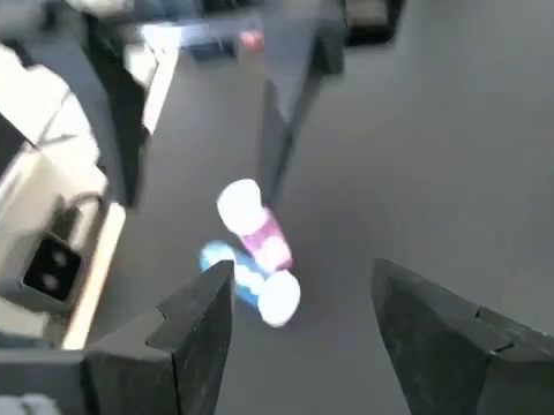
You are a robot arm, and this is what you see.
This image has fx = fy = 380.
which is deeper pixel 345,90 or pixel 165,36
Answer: pixel 345,90
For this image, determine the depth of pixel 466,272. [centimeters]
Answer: 20.0
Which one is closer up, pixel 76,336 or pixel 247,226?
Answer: pixel 247,226
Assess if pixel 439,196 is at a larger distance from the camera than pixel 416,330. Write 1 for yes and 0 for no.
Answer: 1
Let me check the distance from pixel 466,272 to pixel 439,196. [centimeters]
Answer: 5.3
